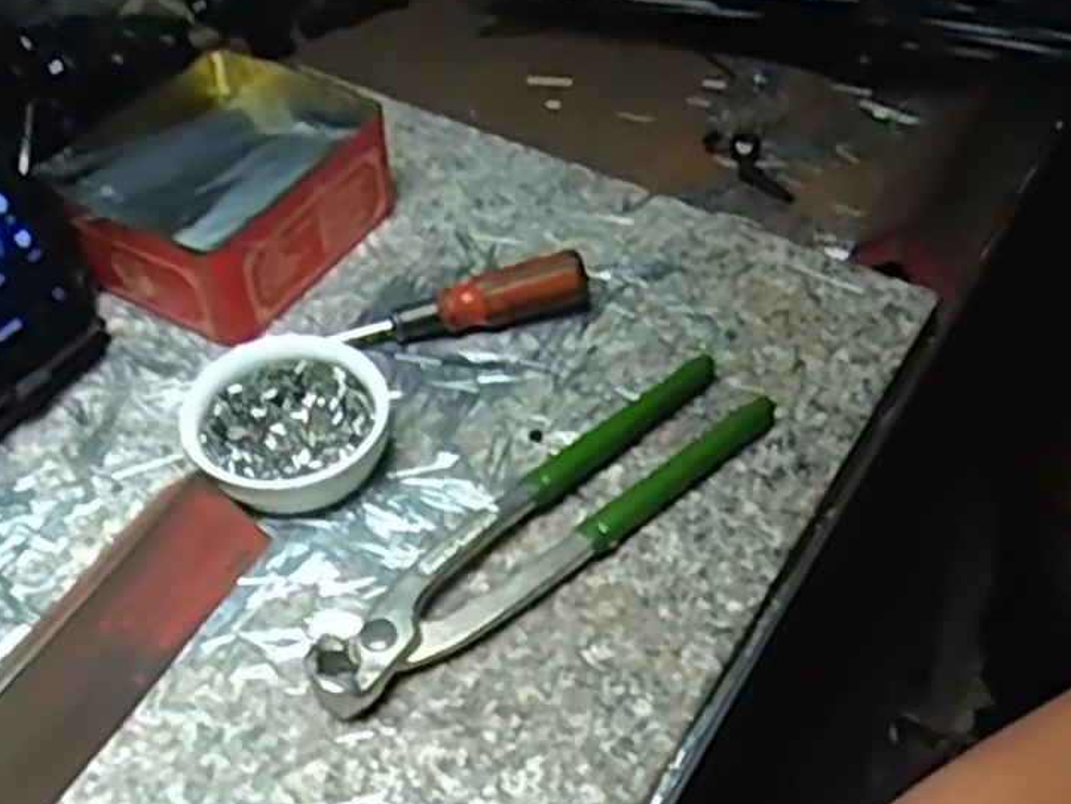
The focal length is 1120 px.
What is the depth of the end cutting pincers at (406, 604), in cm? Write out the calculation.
Edges: (331, 717), (760, 397)
Actual span ≈ 18.9 cm
Span in the image = √((760 - 331)² + (717 - 397)²) = 535 px
Distance = focal length × actual span / span in the image = 1120 × 18.9 / 535 = 39.6 cm
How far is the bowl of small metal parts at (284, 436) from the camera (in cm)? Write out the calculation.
Edges: (178, 425), (390, 425)
Actual span ≈ 7.8 cm
Span in the image = 390 - 178 = 212 px
Distance = focal length × actual span / span in the image = 1120 × 7.8 / 212 = 41.2 cm
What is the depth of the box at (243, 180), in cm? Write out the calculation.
Edges: (104, 290), (353, 88)
Actual span ≈ 13.9 cm
Span in the image = √((353 - 104)² + (290 - 88)²) = 321 px
Distance = focal length × actual span / span in the image = 1120 × 13.9 / 321 = 48.5 cm
